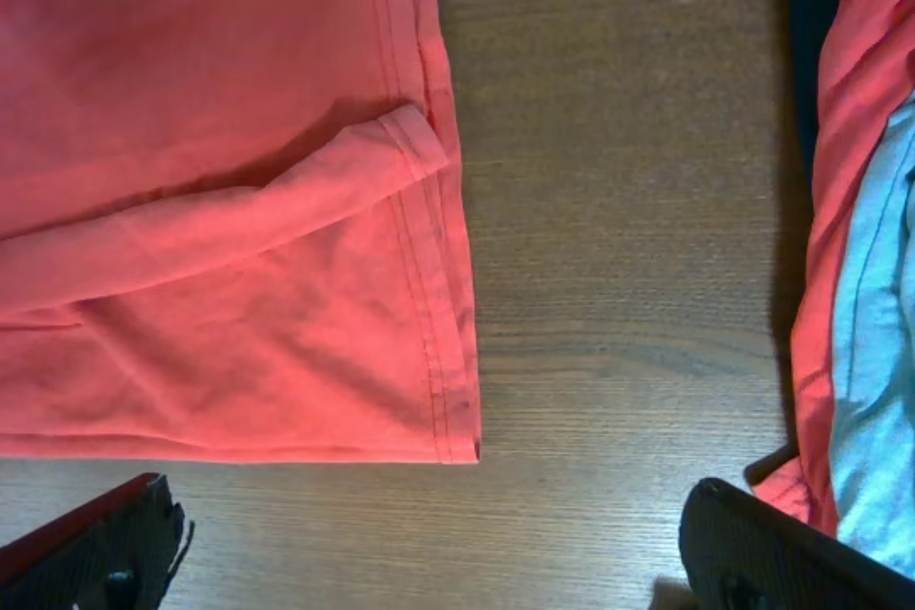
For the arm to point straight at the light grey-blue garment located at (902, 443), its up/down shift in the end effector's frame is 7.1 cm down.
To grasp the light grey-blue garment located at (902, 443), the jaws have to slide right.
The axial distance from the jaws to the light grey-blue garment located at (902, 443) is 10.6 cm.
